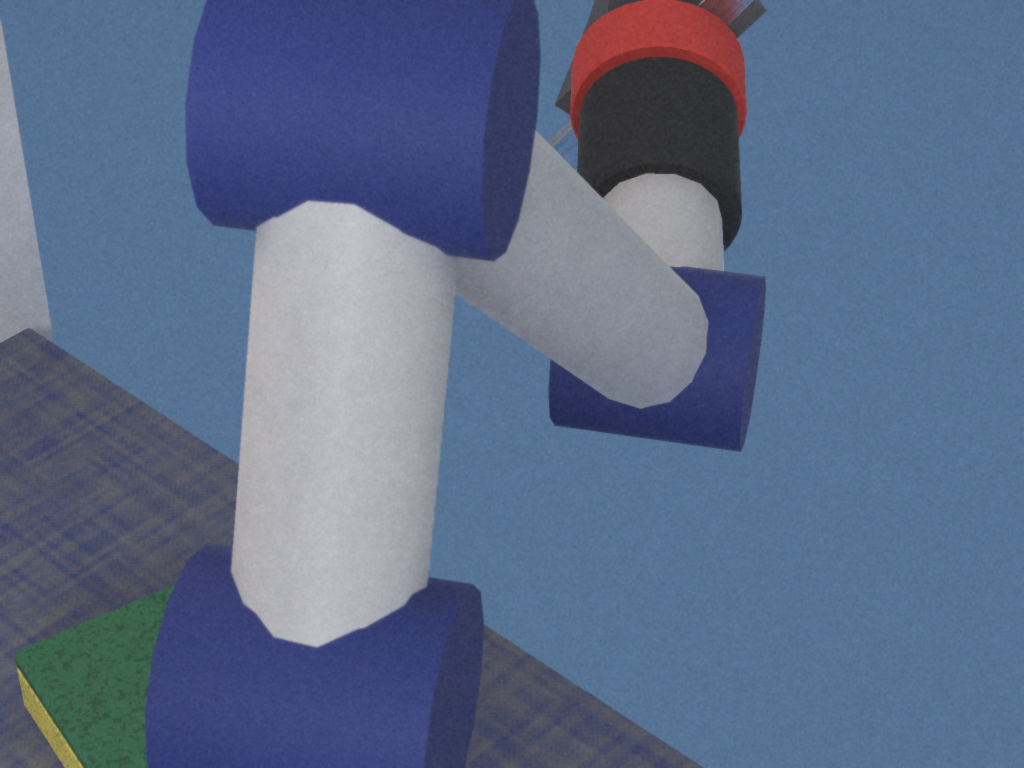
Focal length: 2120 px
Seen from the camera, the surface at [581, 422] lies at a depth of 75.7 centimeters.
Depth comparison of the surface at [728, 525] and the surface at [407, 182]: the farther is the surface at [728, 525].
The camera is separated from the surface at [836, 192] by 268.0 centimeters.
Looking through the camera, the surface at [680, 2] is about 85.0 centimeters away.
